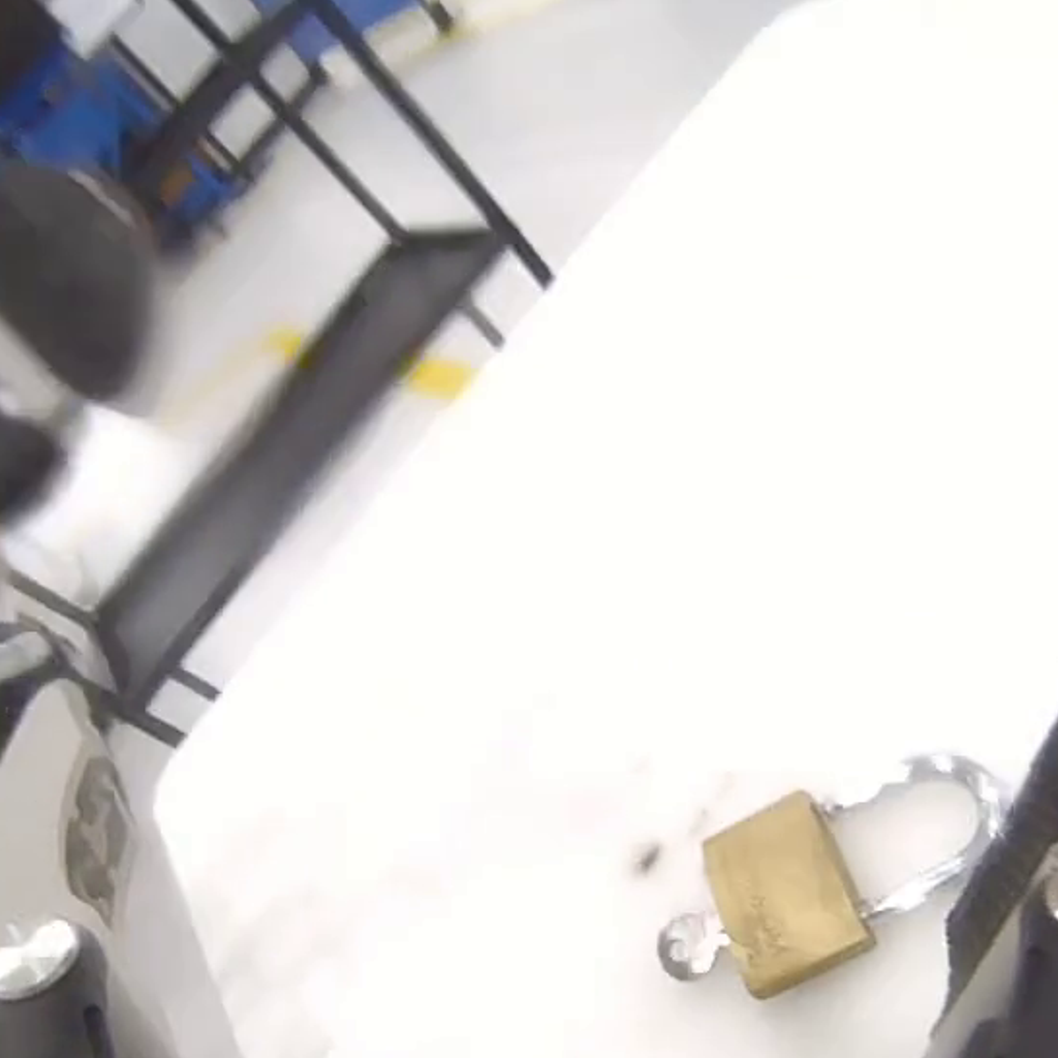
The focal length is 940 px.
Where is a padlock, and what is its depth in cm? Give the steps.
Position in the image: (789, 915)
Opposite edges: (662, 959), (998, 782)
Size in the image = sqrt((998 - 662)**2 + (959 - 782)**2) = 380 px
True size ~ 10.2 cm
Distance = focal length * true size / size in the image = 940 * 10.2 / 380 = 25.2 cm
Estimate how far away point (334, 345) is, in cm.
135.5
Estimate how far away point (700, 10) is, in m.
2.37
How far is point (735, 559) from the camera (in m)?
0.33
